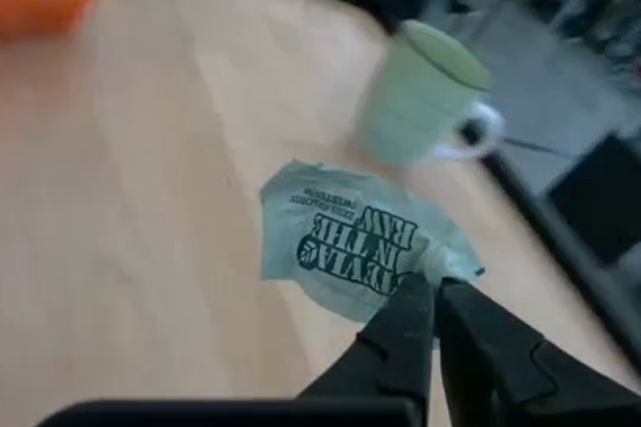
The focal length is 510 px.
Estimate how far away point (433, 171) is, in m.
0.491
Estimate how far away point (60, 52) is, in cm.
32.2
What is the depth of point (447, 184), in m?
0.488
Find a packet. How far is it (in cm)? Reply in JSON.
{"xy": [356, 234], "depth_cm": 12.3}
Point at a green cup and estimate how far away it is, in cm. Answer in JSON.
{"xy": [430, 87], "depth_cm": 38.5}
